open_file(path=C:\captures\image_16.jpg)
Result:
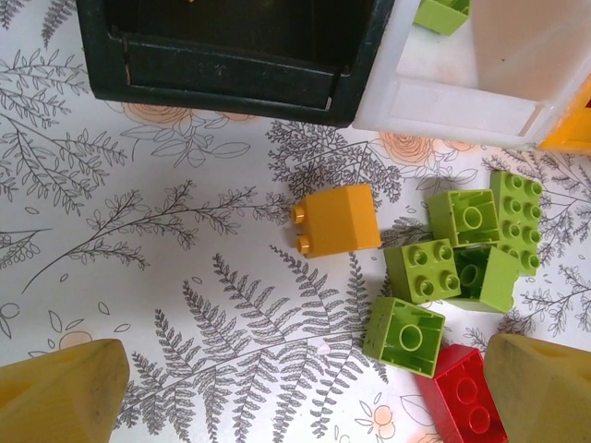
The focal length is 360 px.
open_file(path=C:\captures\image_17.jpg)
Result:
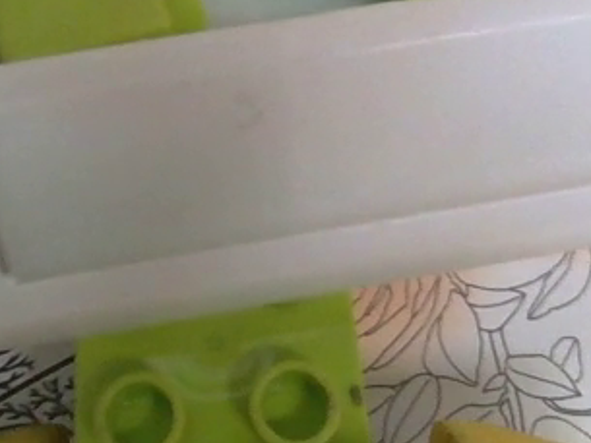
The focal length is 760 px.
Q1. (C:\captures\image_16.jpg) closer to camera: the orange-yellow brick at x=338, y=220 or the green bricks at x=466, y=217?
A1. The orange-yellow brick

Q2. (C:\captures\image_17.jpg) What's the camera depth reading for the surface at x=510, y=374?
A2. 4.1 in

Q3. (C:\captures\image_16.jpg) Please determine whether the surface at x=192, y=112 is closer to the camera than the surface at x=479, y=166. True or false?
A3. True

